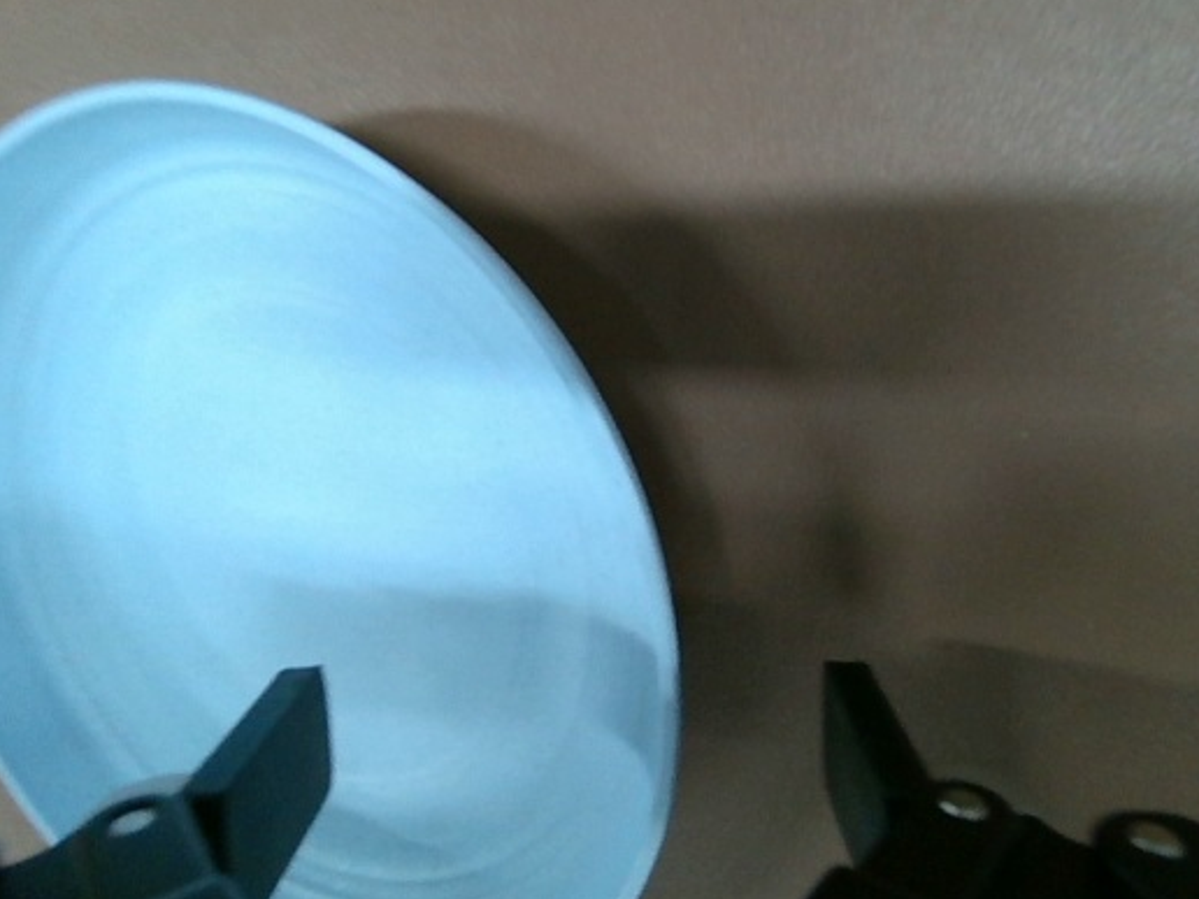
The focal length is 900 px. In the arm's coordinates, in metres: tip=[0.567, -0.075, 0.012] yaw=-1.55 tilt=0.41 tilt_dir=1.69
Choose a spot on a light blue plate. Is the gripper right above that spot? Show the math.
Light blue plate: pixel (235, 414)
Where the gripper would land: (602, 658)
Gap right in the picture ≈ -0.090 m
Gap up in the picture ≈ 0.042 m
Picture right, in the arm's axes = (cos(yaw), sin(yaw)) = (cos(-1.55), sin(-1.55)) = (0.021, -1.000)
Picture up, in the arm's axes = (-sin(yaw), cos(yaw)) = (1.000, 0.021)
Move = gap right · picture right + gap up · picture up = -0.090 · (0.021, -1.000) + 0.042 · (1.000, 0.021) = (0.040, 0.091) m
Target = tip + move = (0.567, -0.075) + (0.040, 0.091) = (0.607, 0.016) m
Distance to move = √(0.040² + 0.091²) = 0.099 m
Lined up (within 0.02 m)? 0.099 ≥ 0.02, so no
